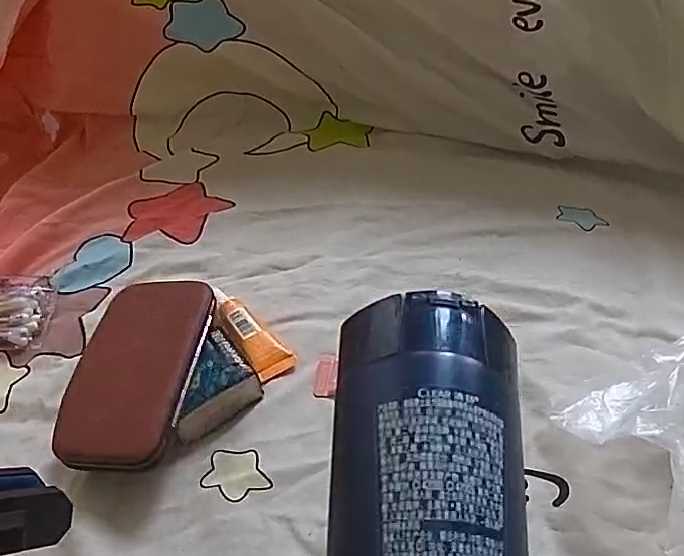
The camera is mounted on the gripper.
Prompt: Is the distance from the camera to the surface at column 246, row 264 smaller than the distance from the camera to the dark blue bottle? Format: JSON
Response: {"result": false}

Prompt: Depth to the surface at column 45, row 304, please. In inches, please. Format: JSON
Response: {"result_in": 14}

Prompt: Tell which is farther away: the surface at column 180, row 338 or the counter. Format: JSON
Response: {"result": null}

